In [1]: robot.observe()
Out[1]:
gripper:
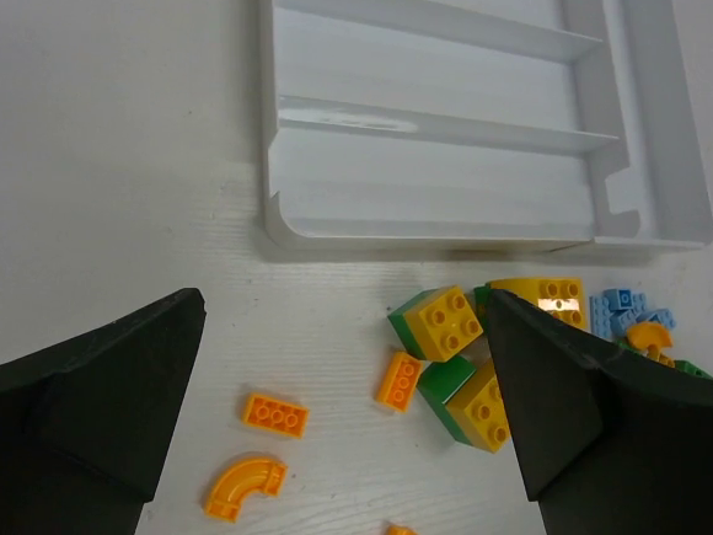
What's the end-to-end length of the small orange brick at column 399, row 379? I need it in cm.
Best guess, 3.2 cm.
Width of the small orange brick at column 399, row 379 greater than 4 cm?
no
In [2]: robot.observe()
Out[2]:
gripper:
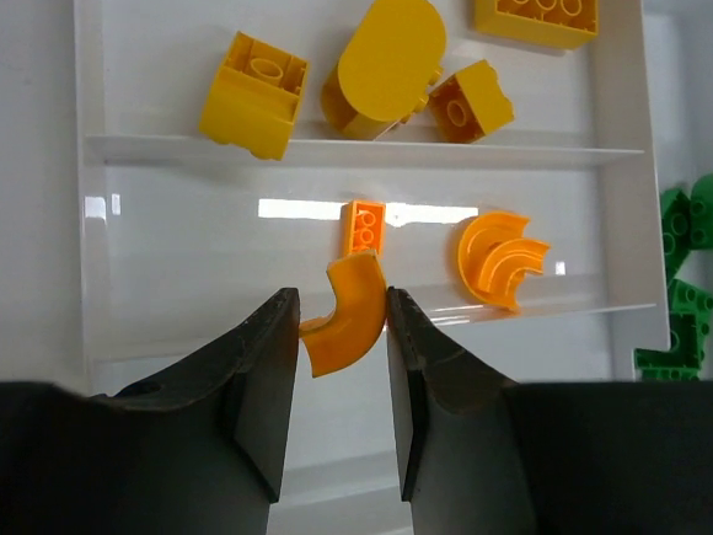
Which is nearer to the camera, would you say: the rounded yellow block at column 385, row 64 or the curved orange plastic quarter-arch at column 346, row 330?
The curved orange plastic quarter-arch, by the look of it.
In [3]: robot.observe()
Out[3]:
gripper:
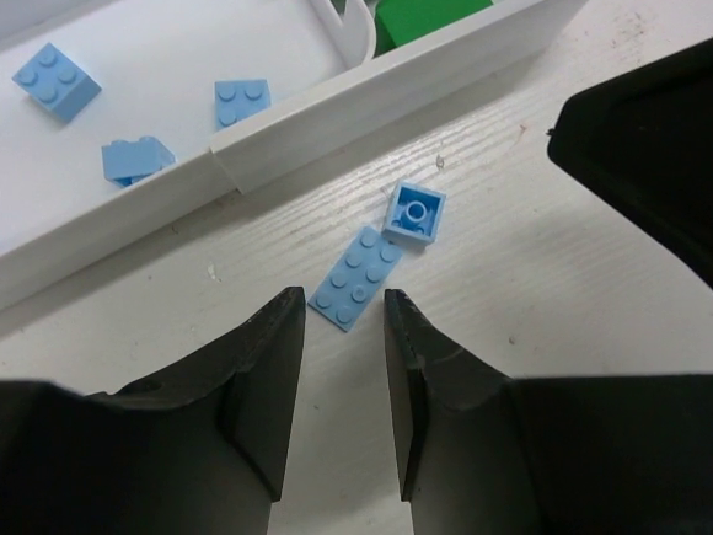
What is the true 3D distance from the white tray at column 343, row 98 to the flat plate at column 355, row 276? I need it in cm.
5.7 cm or so.
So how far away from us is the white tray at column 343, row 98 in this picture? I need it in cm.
The camera is 12.3 cm from the white tray at column 343, row 98.
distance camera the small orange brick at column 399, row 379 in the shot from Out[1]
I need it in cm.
Maybe 27.8 cm.
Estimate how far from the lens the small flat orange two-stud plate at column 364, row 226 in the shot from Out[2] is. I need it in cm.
Its depth is about 22.3 cm.
